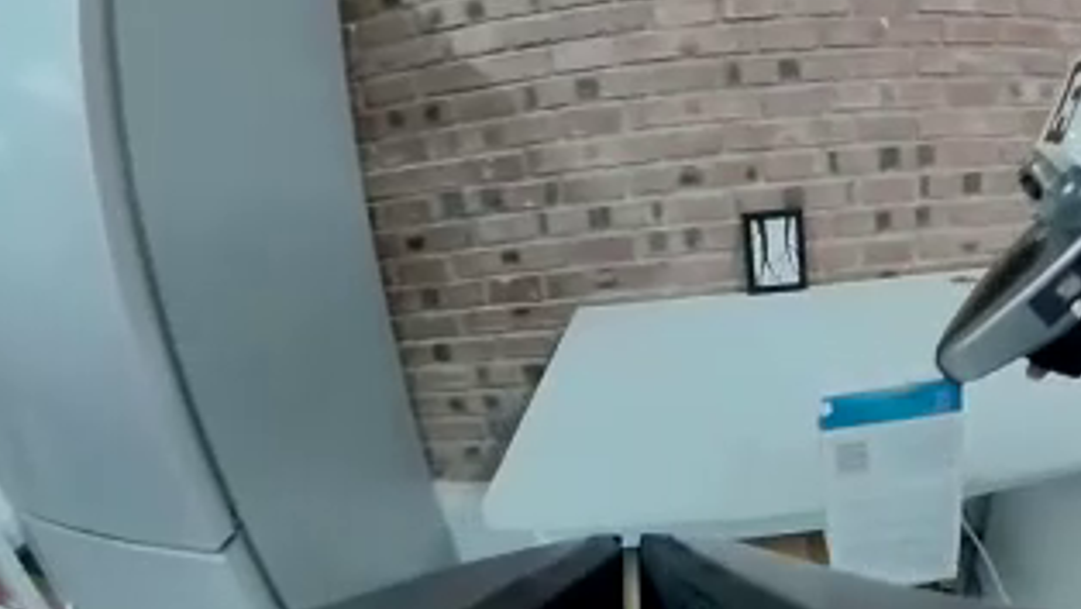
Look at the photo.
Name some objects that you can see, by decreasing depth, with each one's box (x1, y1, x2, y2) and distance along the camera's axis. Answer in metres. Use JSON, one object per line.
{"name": "black picture frame", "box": [740, 206, 809, 296], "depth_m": 0.947}
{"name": "blue and white box", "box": [819, 378, 964, 585], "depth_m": 0.279}

